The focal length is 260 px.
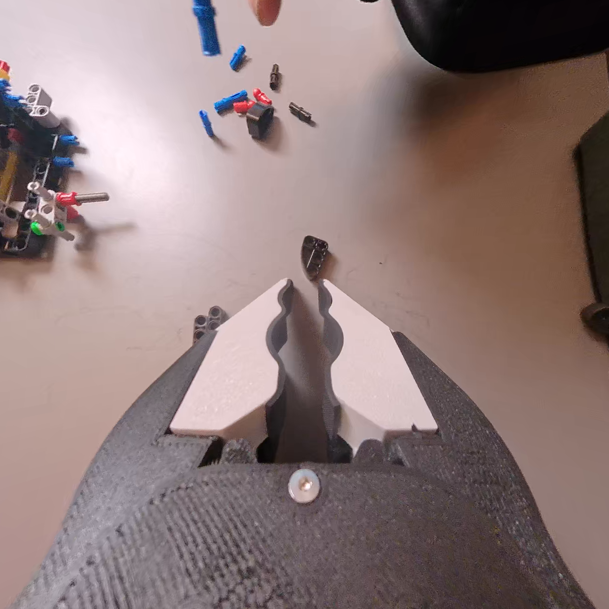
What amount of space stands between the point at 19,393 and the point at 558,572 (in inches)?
8.46

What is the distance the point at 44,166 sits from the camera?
157 millimetres

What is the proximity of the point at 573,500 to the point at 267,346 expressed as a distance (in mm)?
186

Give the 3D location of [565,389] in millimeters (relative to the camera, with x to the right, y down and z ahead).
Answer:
(150, 49, 149)

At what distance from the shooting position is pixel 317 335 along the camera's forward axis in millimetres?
151

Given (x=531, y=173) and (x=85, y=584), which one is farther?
(x=531, y=173)

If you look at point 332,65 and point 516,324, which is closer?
point 516,324

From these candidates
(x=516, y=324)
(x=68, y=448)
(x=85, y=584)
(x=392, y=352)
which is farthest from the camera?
(x=516, y=324)

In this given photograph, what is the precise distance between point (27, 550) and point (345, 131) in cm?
28.9

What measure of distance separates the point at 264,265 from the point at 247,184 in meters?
0.056

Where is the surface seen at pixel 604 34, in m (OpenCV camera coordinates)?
(0.219, -0.196, 0.191)

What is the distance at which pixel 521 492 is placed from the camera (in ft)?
0.172

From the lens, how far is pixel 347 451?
13.9 centimetres

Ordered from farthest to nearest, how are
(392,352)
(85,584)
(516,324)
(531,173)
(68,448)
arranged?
1. (531,173)
2. (516,324)
3. (68,448)
4. (392,352)
5. (85,584)

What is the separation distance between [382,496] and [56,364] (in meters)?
0.176

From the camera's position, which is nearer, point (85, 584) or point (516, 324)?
point (85, 584)

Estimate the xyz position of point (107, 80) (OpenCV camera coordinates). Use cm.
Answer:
(-13.3, -15.2, 18.0)

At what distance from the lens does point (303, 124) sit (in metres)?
0.179

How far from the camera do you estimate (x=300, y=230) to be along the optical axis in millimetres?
164

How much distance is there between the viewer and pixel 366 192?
171 millimetres

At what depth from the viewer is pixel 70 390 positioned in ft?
0.461

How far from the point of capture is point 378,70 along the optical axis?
190 mm

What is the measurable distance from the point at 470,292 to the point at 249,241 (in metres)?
0.139
